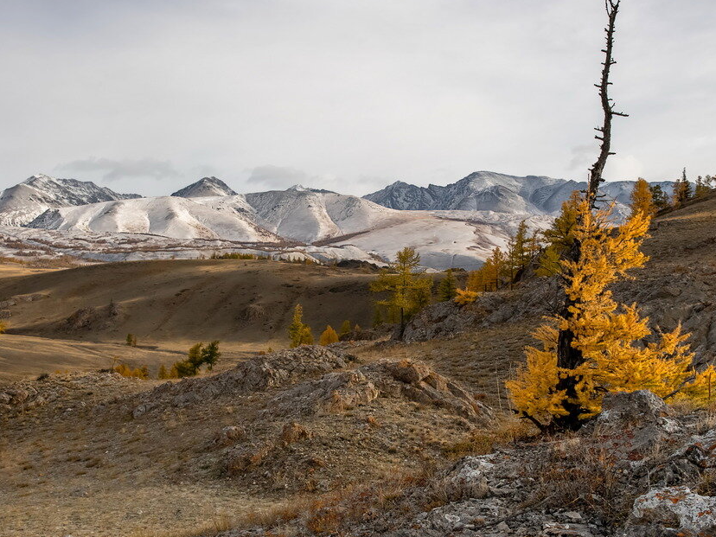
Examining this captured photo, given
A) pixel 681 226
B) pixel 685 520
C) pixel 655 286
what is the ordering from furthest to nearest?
pixel 681 226
pixel 655 286
pixel 685 520

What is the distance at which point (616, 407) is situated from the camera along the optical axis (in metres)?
10.8

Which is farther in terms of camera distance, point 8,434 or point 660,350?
point 8,434

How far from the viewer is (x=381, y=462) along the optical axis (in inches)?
738

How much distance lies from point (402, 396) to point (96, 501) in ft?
42.9

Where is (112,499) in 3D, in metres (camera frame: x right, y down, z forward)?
(-8.56, 8.11, 17.97)

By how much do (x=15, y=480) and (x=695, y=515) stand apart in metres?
26.4

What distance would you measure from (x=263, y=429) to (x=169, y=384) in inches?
449

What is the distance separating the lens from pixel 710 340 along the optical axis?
2483 centimetres

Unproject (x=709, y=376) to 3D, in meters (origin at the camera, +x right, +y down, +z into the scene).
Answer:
(9.46, 2.93, 13.72)

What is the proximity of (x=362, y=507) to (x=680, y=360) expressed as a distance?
1084 centimetres

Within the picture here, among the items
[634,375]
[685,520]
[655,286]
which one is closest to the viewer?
[685,520]

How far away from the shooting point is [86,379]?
116 ft

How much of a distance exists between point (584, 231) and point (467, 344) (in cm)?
2587

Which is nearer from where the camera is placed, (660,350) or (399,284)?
(660,350)

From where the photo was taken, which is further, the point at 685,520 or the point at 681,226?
the point at 681,226

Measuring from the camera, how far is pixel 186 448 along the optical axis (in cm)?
2279

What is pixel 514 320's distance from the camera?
139ft

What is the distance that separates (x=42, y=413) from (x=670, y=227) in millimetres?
64283

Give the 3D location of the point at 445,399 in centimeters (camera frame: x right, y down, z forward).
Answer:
(411, 613, 2392)

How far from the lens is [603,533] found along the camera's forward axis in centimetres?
558

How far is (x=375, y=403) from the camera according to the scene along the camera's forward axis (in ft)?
76.5

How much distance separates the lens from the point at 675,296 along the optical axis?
31776 mm
